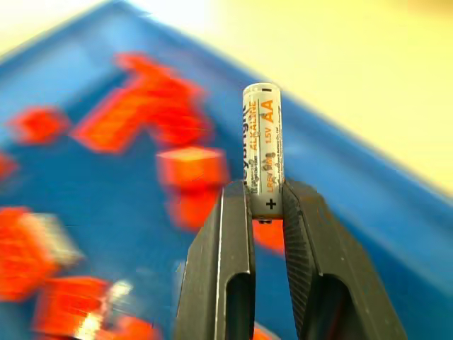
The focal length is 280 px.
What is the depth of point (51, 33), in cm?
22.6
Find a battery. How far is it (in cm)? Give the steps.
Pixel: (262, 106)
Edge pixels: (261, 83), (265, 220)
Size in pixels = √((265 - 261)² + (220 - 83)²) = 137 px
Physical size ≈ 5.1 cm
Distance = focal length × physical size / size in pixels = 280 × 5.1 / 137 = 10.4 cm
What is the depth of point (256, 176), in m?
0.095
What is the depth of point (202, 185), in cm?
17.8
